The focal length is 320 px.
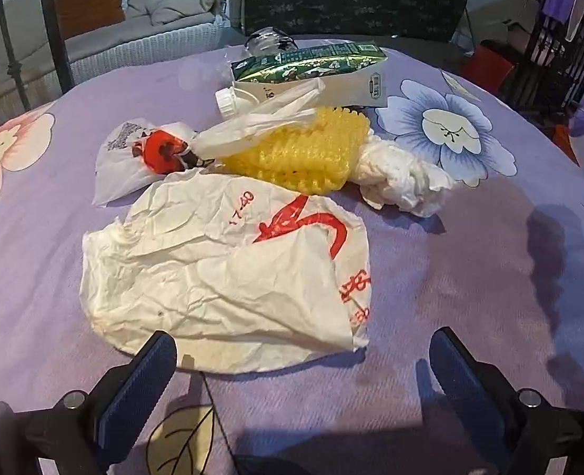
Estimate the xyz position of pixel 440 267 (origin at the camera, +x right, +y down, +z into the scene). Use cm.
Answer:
(8.9, 1.8, 18.1)

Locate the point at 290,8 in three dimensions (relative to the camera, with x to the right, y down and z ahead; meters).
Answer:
(-0.025, -1.505, 1.736)

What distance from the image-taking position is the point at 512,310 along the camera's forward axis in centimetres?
15.8

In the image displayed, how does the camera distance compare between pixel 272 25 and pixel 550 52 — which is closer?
pixel 550 52

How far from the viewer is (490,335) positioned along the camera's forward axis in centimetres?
14.8

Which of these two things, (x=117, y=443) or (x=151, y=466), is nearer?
(x=117, y=443)

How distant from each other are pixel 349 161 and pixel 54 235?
0.193 metres

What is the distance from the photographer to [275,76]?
0.713 ft

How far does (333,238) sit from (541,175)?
25.7cm

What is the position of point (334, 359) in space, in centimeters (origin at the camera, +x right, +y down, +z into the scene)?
(2.0, 5.7, 14.3)

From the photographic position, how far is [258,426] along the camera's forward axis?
12.2 cm

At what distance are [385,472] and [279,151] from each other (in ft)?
0.544

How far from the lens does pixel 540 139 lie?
28.5 centimetres

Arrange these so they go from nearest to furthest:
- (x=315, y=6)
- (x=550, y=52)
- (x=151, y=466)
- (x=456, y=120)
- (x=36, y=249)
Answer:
(x=151, y=466)
(x=36, y=249)
(x=456, y=120)
(x=550, y=52)
(x=315, y=6)

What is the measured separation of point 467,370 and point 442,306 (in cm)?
8.8

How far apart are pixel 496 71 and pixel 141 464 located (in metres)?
1.848

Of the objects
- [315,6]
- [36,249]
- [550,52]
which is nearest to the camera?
[36,249]

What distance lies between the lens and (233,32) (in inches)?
75.53

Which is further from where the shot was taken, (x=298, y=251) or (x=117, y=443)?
(x=298, y=251)

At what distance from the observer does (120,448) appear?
63mm

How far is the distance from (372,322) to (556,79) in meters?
2.151

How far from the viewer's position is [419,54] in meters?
1.848

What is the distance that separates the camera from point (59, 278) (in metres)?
0.156
